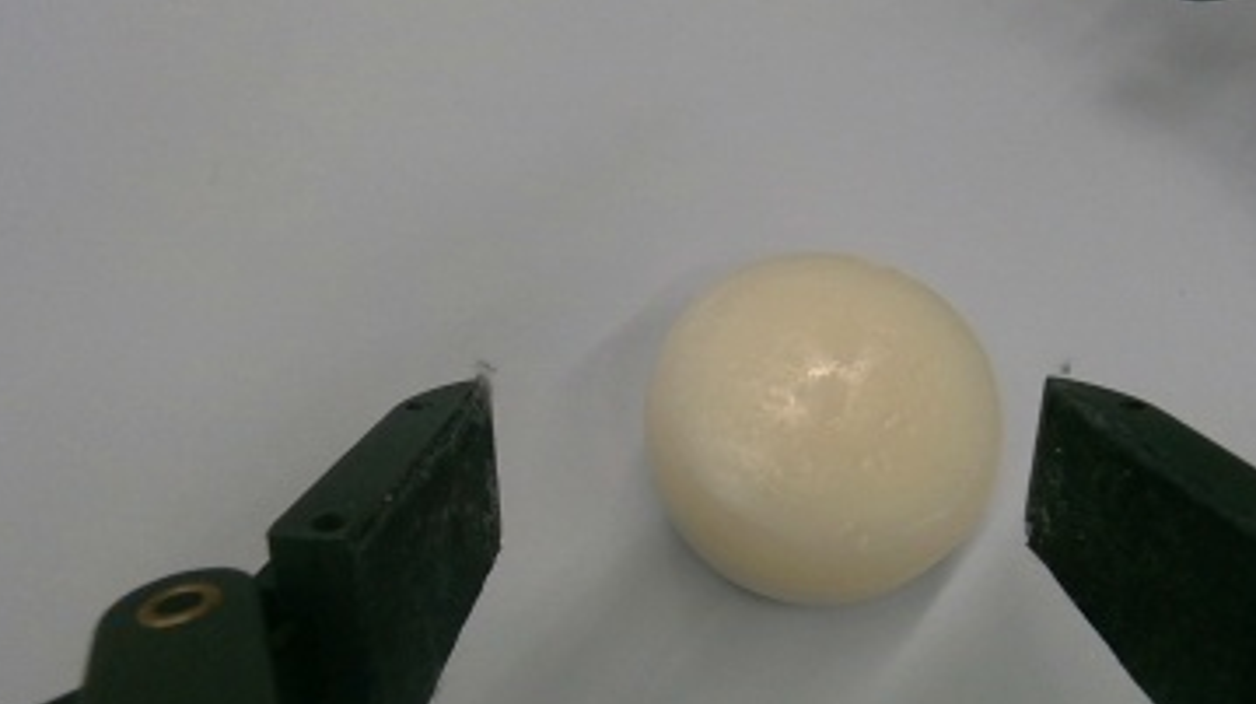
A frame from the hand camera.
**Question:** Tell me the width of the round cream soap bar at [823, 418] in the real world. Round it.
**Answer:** about 6 centimeters

